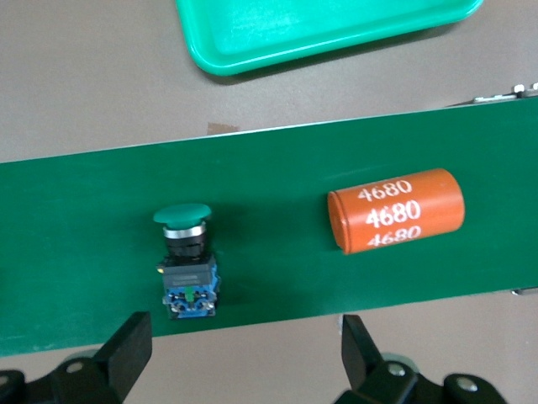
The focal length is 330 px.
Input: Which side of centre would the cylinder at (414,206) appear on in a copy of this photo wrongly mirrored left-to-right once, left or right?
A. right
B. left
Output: B
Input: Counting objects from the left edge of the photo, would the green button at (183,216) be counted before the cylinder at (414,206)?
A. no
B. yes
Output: B
